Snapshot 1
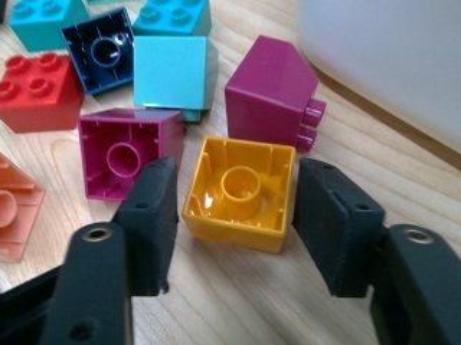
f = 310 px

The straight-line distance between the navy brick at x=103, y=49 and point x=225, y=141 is 3.7 in.
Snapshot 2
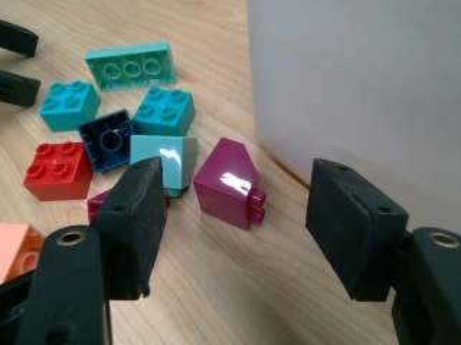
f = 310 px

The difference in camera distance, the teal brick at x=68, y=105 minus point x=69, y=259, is 6.0 in.
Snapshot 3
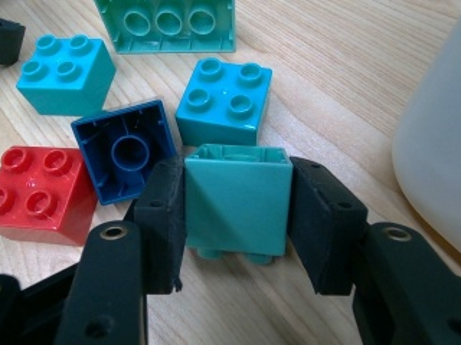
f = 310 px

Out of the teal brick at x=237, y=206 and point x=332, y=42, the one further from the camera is point x=332, y=42.
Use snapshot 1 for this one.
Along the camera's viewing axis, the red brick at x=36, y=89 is 5.0 in out.
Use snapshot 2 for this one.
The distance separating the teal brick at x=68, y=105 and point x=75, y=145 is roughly 1.7 in.
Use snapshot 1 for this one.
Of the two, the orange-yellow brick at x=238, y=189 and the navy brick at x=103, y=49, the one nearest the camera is the orange-yellow brick.
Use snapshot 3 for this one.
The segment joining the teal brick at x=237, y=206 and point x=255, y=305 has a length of 1.5 in.
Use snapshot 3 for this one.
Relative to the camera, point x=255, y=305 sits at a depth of 4.0 in.
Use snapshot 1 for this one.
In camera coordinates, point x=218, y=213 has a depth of 4.2 in.
